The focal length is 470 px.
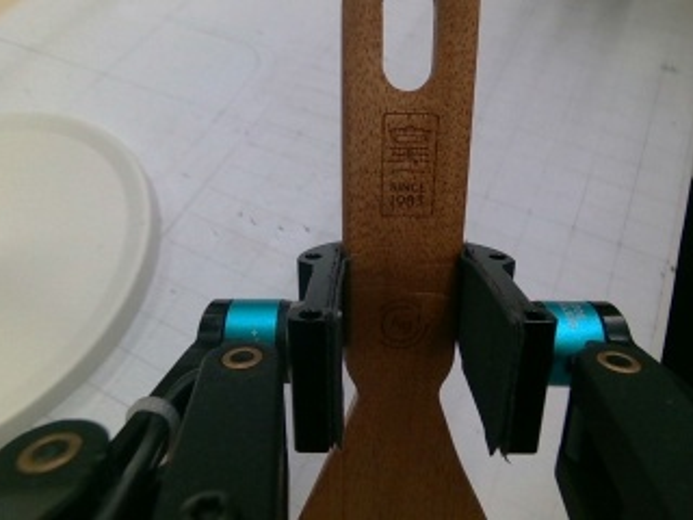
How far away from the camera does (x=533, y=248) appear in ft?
0.788

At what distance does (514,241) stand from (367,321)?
174 mm

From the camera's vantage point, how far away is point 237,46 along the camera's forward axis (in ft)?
1.112

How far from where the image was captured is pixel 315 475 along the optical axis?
0.191 m

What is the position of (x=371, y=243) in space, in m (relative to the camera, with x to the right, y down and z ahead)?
(0.005, -0.003, 0.092)

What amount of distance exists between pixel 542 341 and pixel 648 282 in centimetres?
20.0

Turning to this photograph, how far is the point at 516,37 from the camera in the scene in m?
0.328

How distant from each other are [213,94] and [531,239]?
221 mm

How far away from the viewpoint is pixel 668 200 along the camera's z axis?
0.824 feet

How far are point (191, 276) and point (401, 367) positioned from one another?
0.576 feet

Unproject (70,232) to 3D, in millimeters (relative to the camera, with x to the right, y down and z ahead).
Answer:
(-144, -14, 247)

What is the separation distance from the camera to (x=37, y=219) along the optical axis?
25.3 cm

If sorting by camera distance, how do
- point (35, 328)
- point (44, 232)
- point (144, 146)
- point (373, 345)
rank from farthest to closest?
1. point (144, 146)
2. point (44, 232)
3. point (35, 328)
4. point (373, 345)

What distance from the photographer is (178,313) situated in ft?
0.761

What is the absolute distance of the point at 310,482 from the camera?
19.0 cm

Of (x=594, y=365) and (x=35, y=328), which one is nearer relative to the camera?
(x=594, y=365)

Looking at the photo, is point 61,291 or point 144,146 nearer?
point 61,291

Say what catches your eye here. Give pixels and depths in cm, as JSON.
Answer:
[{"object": "narrow handle", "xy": [403, 161], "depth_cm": 9.1}]
